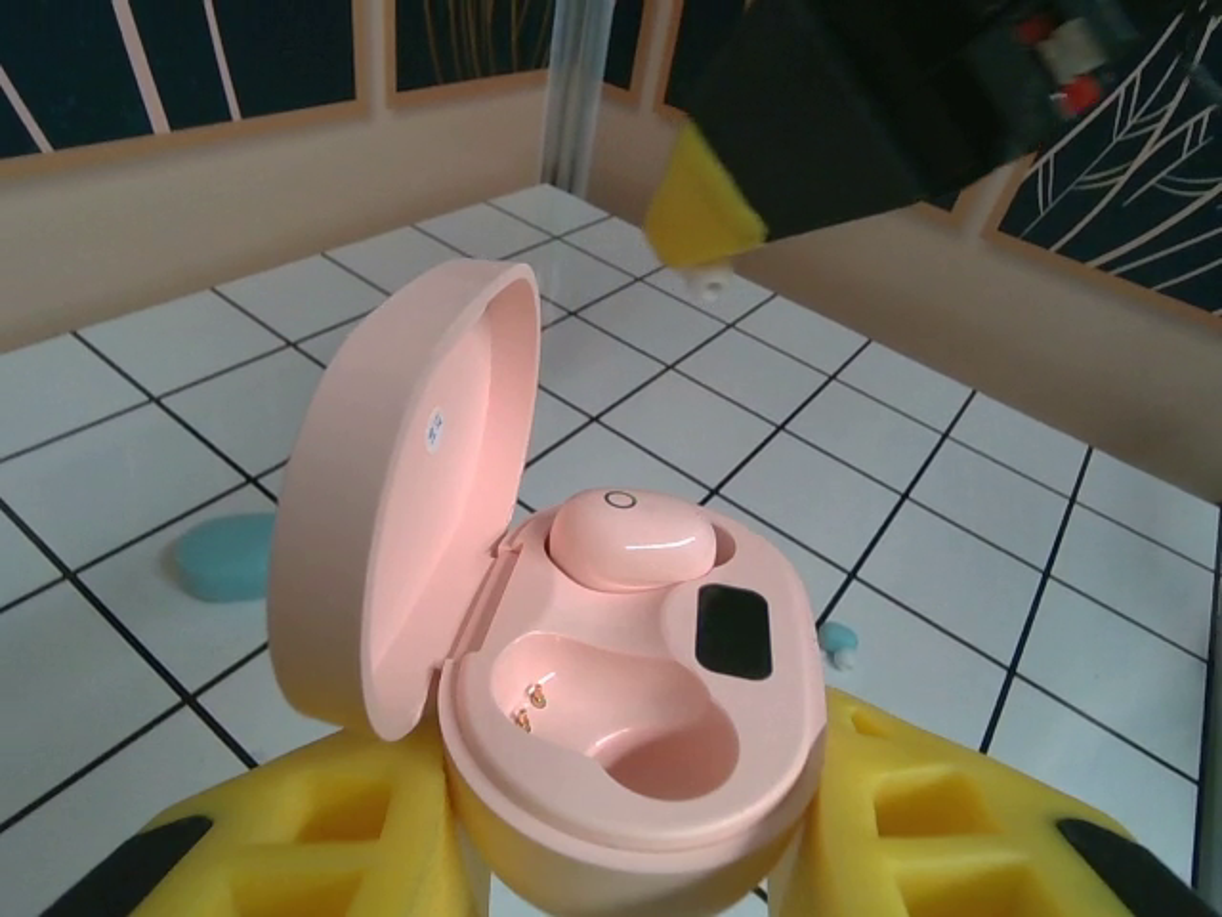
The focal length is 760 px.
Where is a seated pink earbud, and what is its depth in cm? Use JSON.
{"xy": [631, 541], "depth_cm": 9.0}
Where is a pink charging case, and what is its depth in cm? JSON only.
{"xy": [640, 736], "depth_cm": 7.7}
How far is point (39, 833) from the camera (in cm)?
28.3
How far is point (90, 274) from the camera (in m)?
0.509
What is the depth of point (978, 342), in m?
0.698
